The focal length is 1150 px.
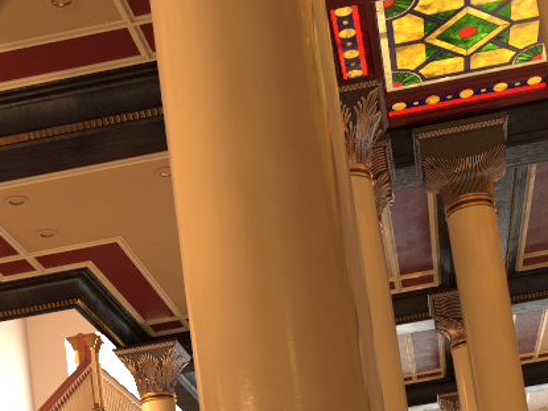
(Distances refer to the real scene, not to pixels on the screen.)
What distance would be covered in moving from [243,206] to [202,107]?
238 mm

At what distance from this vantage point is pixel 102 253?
10.5 m

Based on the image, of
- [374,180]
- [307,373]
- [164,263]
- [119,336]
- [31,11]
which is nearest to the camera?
[307,373]

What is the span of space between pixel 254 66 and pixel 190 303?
49 centimetres

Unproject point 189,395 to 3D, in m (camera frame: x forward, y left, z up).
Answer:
(13.82, 1.02, -2.22)

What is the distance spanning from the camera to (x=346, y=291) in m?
2.39

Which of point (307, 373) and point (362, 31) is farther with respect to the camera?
point (362, 31)

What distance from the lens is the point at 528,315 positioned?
13.7 metres

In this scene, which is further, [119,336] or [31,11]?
[119,336]

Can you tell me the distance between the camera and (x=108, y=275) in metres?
10.9

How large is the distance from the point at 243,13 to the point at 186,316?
977 cm

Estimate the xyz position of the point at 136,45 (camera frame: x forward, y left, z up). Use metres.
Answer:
(7.69, 0.85, 0.93)

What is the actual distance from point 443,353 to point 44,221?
21.3 feet

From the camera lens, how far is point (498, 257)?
26.9ft

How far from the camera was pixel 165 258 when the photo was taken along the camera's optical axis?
35.3ft

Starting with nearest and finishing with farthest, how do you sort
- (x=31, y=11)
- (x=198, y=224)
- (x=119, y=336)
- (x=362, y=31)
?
1. (x=198, y=224)
2. (x=31, y=11)
3. (x=362, y=31)
4. (x=119, y=336)

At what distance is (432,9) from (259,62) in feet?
17.6

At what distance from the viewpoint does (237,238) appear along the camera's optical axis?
92.6 inches

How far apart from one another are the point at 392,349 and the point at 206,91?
194 inches

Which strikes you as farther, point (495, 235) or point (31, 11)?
point (495, 235)

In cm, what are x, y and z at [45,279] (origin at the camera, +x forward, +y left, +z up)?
(1071, 205, -67)

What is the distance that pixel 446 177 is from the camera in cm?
844

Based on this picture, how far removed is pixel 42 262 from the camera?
1048cm
